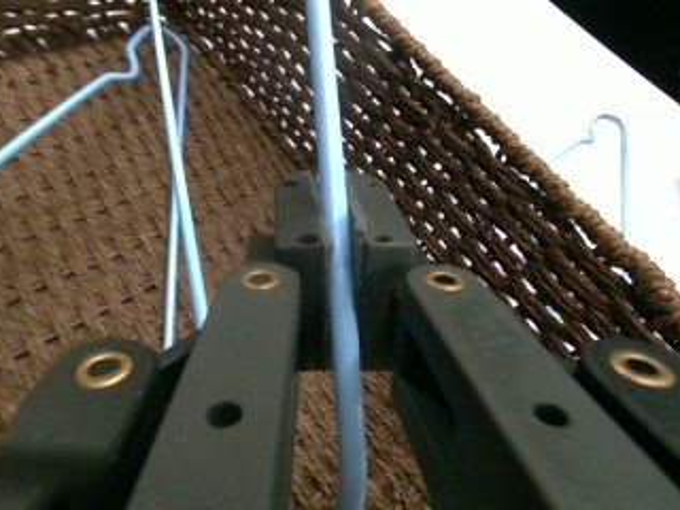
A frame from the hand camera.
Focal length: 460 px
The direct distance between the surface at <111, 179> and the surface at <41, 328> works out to 9cm.
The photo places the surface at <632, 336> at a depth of 19cm.
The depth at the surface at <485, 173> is 20cm.
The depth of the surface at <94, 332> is 20cm.
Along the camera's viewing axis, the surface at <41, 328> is 19cm out.
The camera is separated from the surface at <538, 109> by 47cm.
